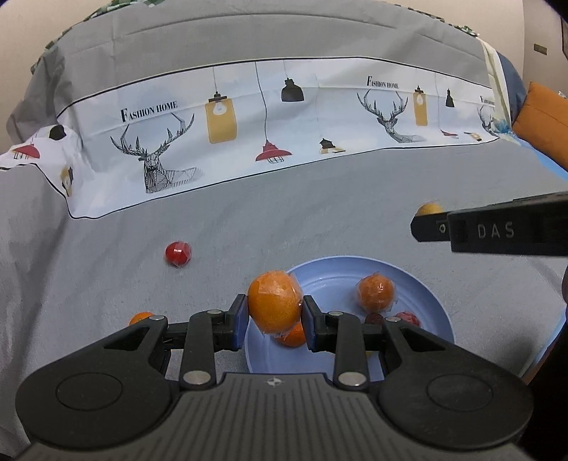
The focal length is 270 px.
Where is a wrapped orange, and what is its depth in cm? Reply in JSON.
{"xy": [273, 301], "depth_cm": 14.4}
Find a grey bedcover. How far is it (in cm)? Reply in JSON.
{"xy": [320, 220], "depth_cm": 38.5}
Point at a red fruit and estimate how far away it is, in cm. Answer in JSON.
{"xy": [178, 254], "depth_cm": 31.4}
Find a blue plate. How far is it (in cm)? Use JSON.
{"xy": [437, 301], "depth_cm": 23.2}
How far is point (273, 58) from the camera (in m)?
0.512
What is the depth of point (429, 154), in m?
0.573
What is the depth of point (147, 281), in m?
0.298
